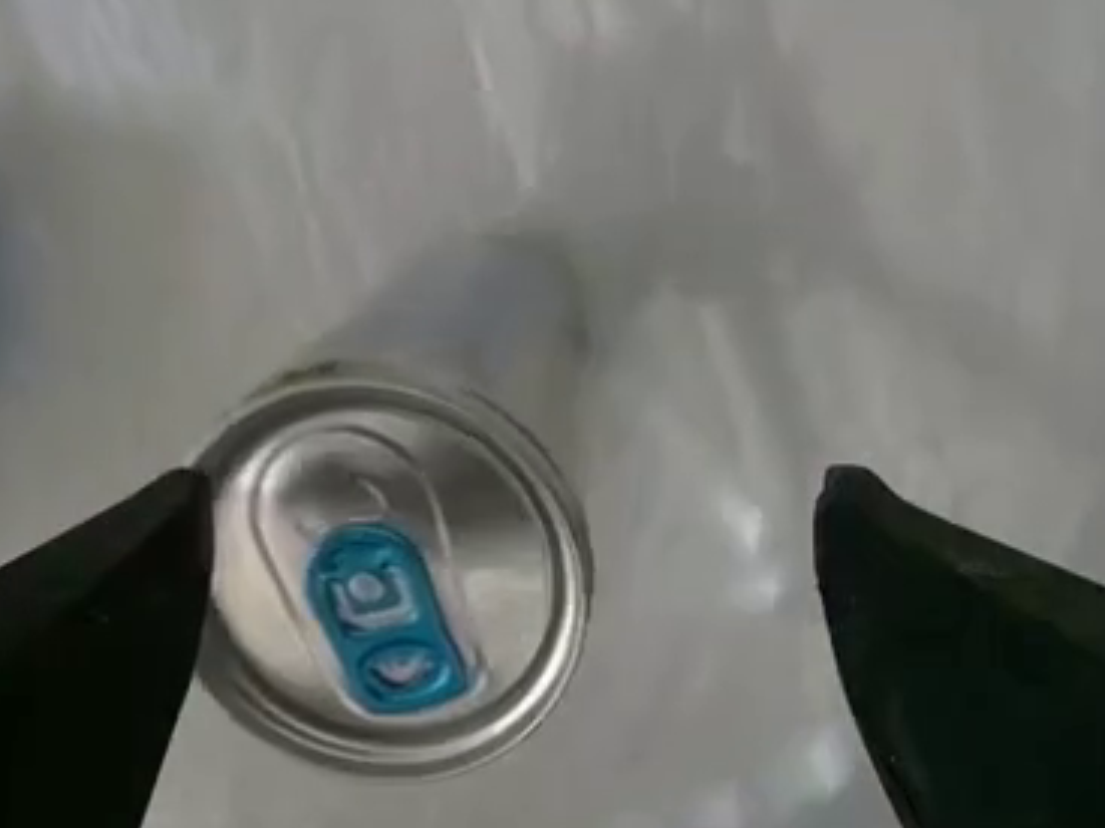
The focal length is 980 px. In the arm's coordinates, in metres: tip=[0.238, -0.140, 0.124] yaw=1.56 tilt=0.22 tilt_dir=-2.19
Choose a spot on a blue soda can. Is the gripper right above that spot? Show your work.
Blue soda can: at (392, 582)
Going straight down, the gripper lands at: (529, 479)
Gap right in the picture ≈ -0.017 m
Gap up in the picture ≈ -0.015 m
Picture right, in the arm's axes = (cos(yaw), sin(yaw)) = (cos(1.56), sin(1.56)) = (0.011, 1.000)
Picture up, in the arm's axes = (-sin(yaw), cos(yaw)) = (-1.000, 0.011)
Move = gap right · picture right + gap up · picture up = -0.017 · (0.011, 1.000) + (-0.015) · (-1.000, 0.011) = (0.015, -0.017) m
Goal = tip + move = (0.238, -0.140) + (0.015, -0.017) = (0.253, -0.157) m
Length of the move = √(0.015² + (-0.017)²) = 0.023 m
Lined up (within 0.02 m)? 0.023 ≥ 0.02, so no
